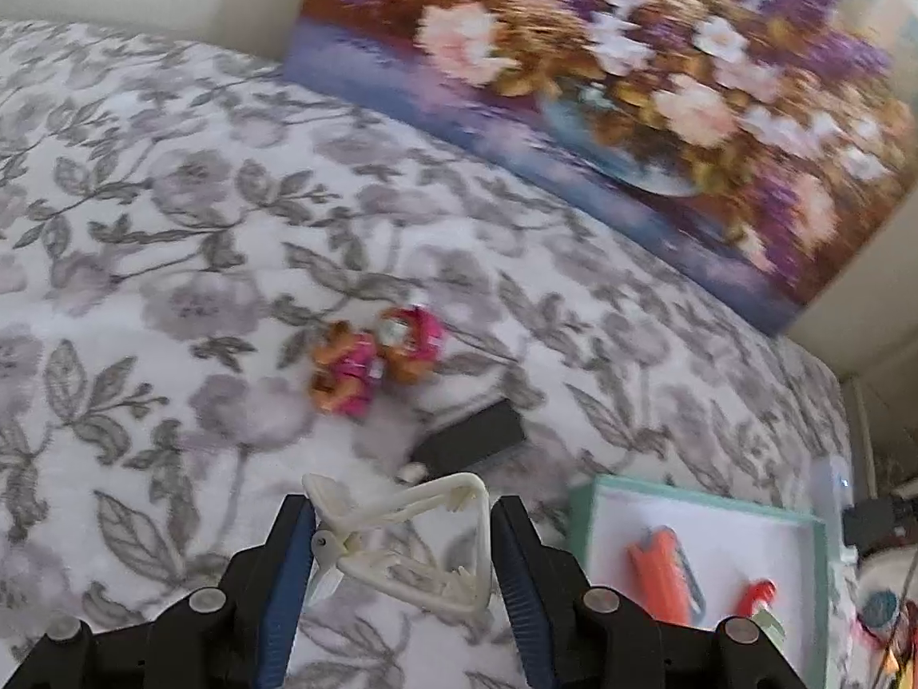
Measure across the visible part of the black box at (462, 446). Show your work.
Physical size: about 7.3 cm
Edges: (401, 477), (520, 417)
Apparent size = sqrt((520 - 401)^2 + (477 - 417)^2) = 133 px
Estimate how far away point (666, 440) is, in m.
0.33
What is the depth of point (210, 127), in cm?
34.6
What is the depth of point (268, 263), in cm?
30.3
